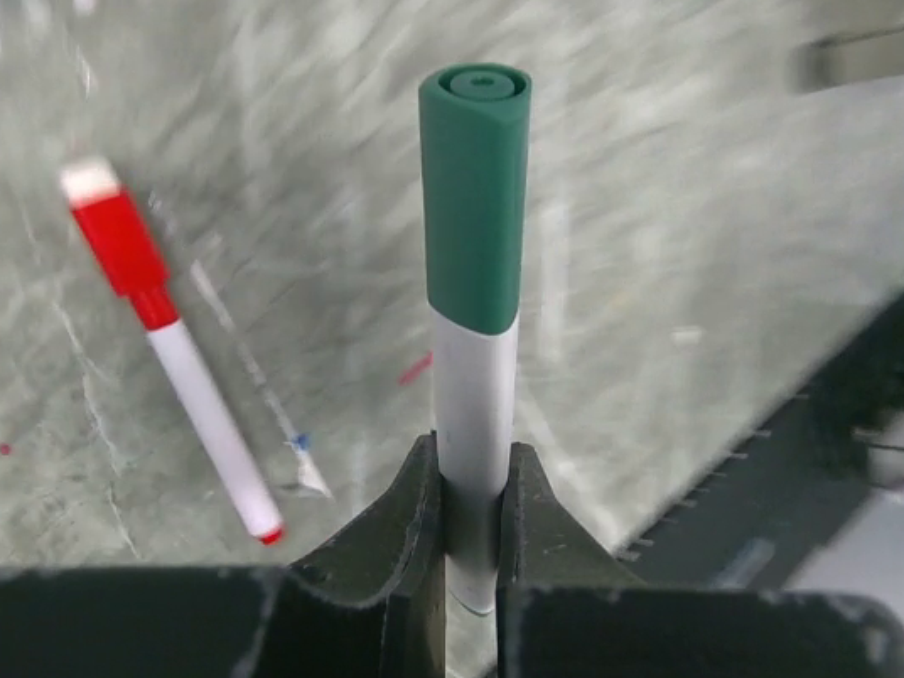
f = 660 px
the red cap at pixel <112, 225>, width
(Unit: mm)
13 millimetres
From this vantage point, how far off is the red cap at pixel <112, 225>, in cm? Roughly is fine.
15 centimetres
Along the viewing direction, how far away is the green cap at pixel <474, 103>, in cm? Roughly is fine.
7 centimetres
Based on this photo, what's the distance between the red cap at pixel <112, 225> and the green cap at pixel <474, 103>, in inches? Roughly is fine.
5 inches
